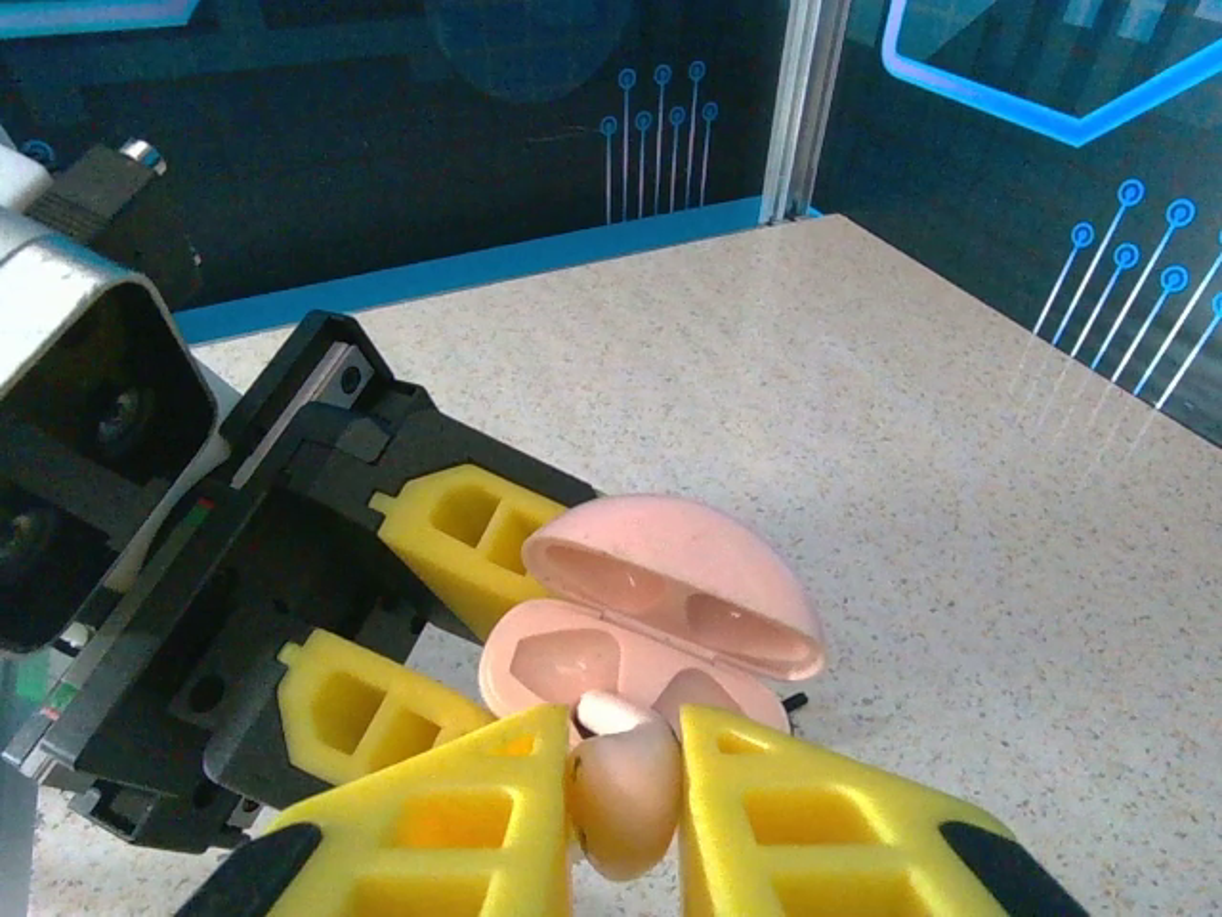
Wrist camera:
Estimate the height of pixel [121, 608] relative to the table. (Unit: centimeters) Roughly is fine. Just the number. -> 22
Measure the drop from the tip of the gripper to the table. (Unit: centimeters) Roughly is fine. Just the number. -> 23
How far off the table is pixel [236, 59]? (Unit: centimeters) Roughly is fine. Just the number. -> 17
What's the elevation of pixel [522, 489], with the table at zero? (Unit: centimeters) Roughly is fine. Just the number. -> 23
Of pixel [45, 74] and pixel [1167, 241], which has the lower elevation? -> pixel [1167, 241]
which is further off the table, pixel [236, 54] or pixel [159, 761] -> pixel [159, 761]
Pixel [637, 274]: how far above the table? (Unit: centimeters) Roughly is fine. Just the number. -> 0
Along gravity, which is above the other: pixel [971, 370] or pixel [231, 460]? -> pixel [231, 460]
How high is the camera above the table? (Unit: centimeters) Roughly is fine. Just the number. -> 32
